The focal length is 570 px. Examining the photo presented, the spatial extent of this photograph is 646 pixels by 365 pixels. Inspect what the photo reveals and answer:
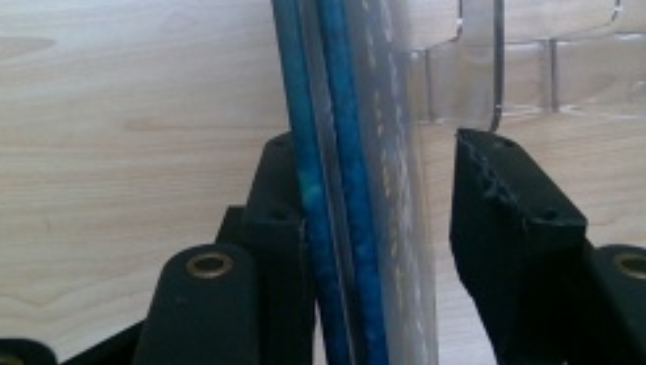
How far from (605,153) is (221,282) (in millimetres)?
360

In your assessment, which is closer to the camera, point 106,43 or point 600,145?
point 106,43

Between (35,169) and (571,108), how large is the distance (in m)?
0.338

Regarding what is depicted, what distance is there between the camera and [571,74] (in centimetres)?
35.9

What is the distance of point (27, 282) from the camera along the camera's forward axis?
1.178ft

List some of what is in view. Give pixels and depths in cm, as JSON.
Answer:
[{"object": "organiser", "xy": [550, 11], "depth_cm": 35.1}]

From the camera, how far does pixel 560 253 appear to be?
0.079 meters

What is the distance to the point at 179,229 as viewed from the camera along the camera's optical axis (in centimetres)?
36.0

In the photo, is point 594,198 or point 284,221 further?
point 594,198

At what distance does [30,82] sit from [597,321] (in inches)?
13.69

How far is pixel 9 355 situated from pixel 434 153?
319 mm

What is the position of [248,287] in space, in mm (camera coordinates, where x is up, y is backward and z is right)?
(-13, -70, -9)

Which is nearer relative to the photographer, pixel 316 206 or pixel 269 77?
pixel 316 206

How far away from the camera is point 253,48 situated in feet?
1.125

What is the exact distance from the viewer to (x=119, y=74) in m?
0.340

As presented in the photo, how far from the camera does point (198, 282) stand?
71 millimetres

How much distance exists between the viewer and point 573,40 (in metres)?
0.355

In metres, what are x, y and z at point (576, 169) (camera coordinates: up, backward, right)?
(0.009, -0.371, 0.166)
